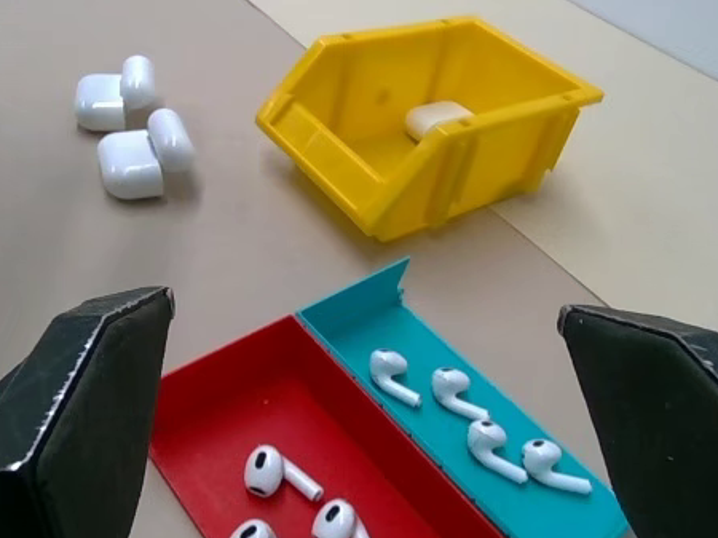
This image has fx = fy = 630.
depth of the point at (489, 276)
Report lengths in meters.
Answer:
It's 0.339m away.
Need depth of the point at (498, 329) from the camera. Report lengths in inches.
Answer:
I'd estimate 12.3in.
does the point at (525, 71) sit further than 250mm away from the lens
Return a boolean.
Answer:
True
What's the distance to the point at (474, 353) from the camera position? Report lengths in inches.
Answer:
About 11.7in from the camera.
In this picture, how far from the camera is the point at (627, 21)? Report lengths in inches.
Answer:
About 25.6in.
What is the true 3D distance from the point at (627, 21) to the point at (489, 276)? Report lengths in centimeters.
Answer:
Around 45.0cm, point to point.
